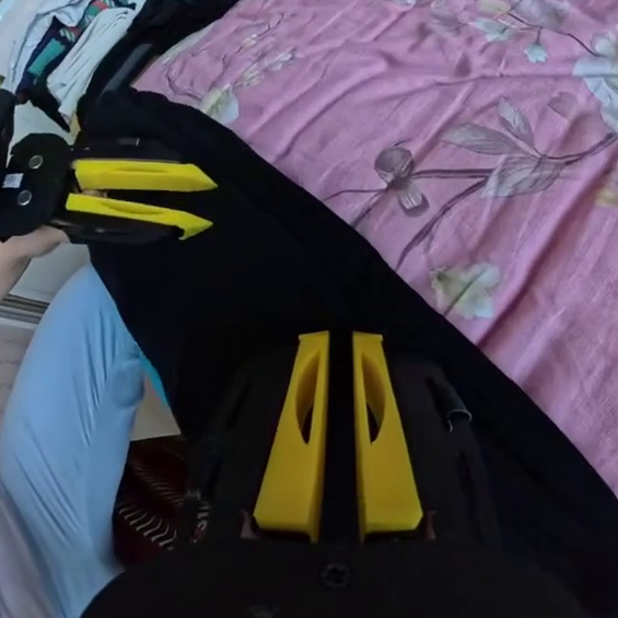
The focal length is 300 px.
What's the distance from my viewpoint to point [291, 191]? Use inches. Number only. 7.3
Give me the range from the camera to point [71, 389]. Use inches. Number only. 11.8
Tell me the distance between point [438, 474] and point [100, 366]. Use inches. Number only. 16.1
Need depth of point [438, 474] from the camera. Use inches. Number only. 2.4
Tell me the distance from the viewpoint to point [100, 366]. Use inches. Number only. 13.3
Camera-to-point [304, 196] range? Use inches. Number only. 7.2
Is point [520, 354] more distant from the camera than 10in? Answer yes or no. No.
